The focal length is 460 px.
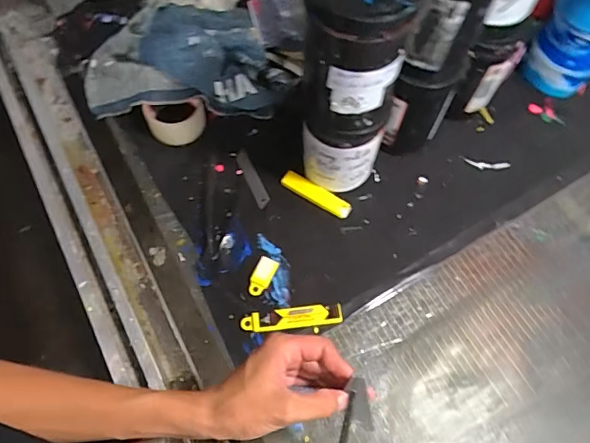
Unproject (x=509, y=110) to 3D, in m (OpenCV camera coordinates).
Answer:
(0.362, -0.187, 0.781)

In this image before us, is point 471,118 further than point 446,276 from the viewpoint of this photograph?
Yes

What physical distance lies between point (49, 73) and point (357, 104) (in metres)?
0.566

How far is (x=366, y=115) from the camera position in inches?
21.18

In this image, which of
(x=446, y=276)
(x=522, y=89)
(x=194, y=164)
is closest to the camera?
(x=446, y=276)

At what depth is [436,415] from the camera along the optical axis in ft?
1.838

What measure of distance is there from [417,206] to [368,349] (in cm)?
22.9

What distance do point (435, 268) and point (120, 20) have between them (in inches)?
28.77

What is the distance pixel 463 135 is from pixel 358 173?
222 mm

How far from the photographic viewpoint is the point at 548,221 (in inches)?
26.98

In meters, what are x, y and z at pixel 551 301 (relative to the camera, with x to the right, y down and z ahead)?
(0.350, 0.109, 0.631)

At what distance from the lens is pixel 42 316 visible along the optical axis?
1.728 meters

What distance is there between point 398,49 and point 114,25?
0.635 m

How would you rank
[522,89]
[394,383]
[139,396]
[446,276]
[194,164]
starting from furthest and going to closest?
[522,89]
[194,164]
[446,276]
[394,383]
[139,396]

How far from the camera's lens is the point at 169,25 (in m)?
0.763

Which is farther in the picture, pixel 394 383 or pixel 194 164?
pixel 194 164

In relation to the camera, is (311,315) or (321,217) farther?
(321,217)

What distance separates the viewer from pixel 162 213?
2.164 ft

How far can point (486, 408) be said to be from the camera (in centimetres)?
56.4

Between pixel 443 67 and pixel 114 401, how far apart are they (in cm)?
51.6

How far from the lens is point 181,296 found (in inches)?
54.91

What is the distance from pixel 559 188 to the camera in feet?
2.350

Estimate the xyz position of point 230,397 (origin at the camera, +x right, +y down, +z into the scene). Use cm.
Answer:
(-5.4, 14.6, 38.5)
